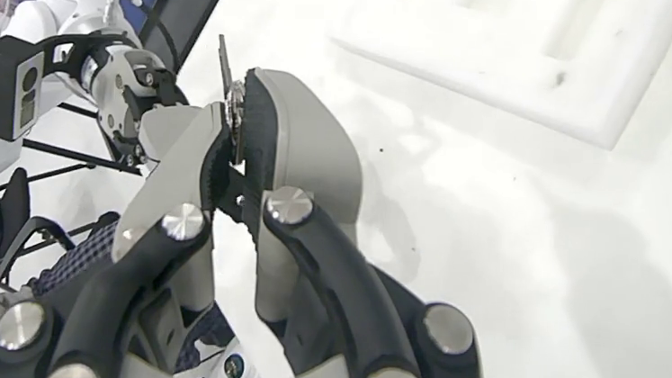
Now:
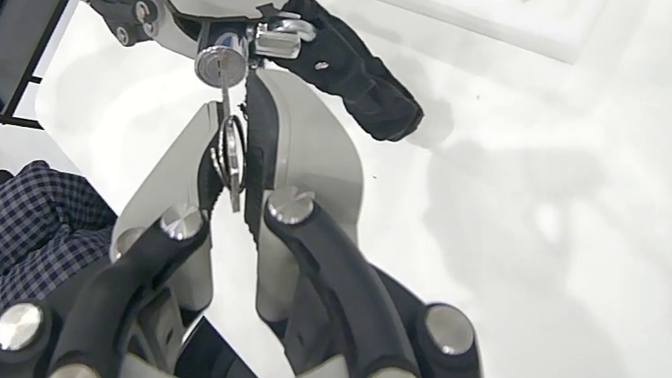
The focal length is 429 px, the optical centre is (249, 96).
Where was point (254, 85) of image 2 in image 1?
on the gripper
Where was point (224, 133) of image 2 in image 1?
moved
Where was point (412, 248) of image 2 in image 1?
hidden
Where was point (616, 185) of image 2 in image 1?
[652, 279]
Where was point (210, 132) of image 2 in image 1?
moved
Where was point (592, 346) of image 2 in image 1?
out of view
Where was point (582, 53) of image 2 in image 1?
[619, 139]
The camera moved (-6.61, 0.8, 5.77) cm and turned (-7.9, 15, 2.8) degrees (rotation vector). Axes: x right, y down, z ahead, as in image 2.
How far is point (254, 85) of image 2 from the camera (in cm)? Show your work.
Match in image 1: it moves with the camera, so can't triangulate
Estimated depth ≈ 11.5 cm
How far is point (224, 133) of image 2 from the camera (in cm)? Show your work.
Match in image 1: it moved, so can't triangulate
Estimated depth ≈ 11.2 cm
